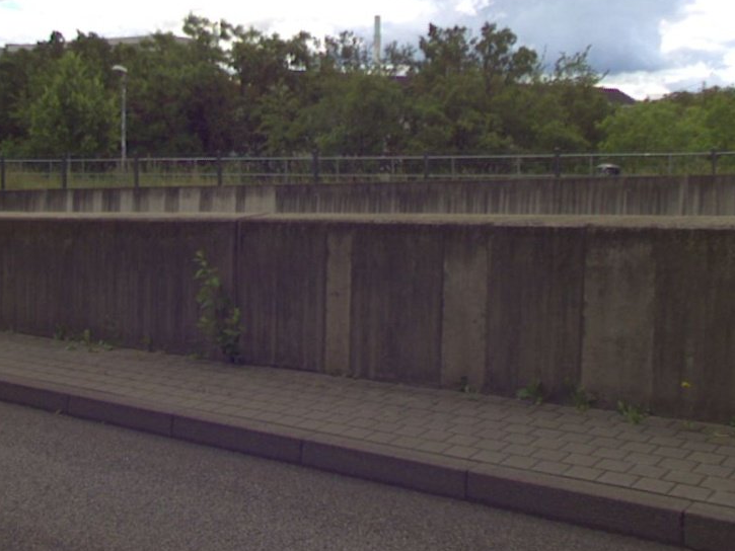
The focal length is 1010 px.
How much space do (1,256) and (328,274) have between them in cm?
369

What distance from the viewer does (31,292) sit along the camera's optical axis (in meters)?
8.72

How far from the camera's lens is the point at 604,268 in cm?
585

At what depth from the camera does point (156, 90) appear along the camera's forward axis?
57573 mm

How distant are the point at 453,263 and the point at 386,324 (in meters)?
0.61

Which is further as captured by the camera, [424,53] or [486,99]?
[424,53]

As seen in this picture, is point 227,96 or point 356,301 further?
point 227,96

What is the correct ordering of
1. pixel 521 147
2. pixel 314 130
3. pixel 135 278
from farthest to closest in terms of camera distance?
pixel 521 147
pixel 314 130
pixel 135 278

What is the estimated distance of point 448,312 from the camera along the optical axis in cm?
643

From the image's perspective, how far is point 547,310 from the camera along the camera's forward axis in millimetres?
6088

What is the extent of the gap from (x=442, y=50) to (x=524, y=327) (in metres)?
59.0

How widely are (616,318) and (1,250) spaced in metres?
5.58

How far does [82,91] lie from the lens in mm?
35302

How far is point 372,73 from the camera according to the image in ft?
186

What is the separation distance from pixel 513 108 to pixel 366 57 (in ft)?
30.7

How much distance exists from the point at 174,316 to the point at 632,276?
352cm

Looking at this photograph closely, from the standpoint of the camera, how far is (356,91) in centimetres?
5217

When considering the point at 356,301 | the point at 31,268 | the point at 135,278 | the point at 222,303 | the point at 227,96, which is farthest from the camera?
the point at 227,96

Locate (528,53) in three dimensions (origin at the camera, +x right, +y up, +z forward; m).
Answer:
(9.92, 13.49, 63.55)

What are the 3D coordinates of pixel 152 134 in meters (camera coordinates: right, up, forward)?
(-13.57, 8.60, 62.35)

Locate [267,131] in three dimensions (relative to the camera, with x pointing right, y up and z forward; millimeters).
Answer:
(-5936, 8299, 59166)

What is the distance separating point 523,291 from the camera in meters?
6.13
